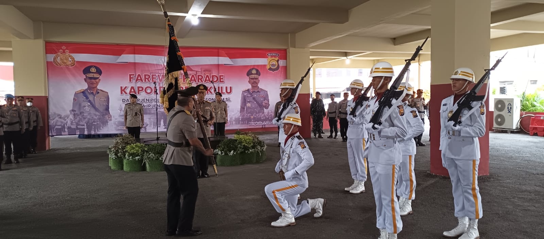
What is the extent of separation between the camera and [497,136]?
1404 centimetres

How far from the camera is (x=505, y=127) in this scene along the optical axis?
15.2 metres

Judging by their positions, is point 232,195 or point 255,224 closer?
point 255,224

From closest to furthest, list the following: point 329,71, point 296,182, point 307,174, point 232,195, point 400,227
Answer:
point 400,227, point 296,182, point 232,195, point 307,174, point 329,71

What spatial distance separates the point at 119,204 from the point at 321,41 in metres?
9.42

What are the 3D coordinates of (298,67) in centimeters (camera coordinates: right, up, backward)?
(105, 208, -1424)

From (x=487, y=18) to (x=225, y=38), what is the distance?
9.01 meters

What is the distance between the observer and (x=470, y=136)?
148 inches

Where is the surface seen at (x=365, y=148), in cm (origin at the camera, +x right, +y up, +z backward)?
(104, -32, -397)

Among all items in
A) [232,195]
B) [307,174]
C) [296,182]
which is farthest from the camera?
[307,174]

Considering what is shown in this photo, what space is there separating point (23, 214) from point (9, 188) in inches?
80.5

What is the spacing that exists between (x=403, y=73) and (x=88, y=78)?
11.6 m

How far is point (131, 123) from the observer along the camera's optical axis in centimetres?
1046

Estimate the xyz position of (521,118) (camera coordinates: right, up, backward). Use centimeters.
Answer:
(1046, 2, -1496)

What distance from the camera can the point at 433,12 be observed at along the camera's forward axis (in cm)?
708

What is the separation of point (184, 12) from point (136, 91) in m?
5.11

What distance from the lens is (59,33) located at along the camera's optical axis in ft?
38.2

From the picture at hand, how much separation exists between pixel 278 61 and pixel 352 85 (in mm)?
8576

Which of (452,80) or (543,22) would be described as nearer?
(452,80)

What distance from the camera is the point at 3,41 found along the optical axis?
583 inches

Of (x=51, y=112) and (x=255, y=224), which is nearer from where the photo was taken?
(x=255, y=224)

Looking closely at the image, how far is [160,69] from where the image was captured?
523 inches

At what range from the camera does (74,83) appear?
12.2 metres
